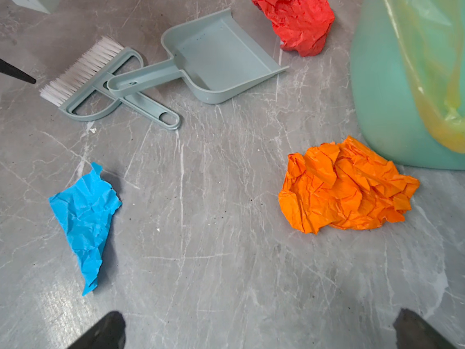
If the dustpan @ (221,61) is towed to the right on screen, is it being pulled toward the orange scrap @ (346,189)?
Yes
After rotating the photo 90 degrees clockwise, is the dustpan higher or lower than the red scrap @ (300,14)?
Higher
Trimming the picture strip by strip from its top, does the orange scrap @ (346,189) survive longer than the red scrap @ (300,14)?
Yes
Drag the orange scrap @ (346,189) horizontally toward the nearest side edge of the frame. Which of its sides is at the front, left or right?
Right
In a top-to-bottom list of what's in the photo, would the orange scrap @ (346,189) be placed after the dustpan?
Yes
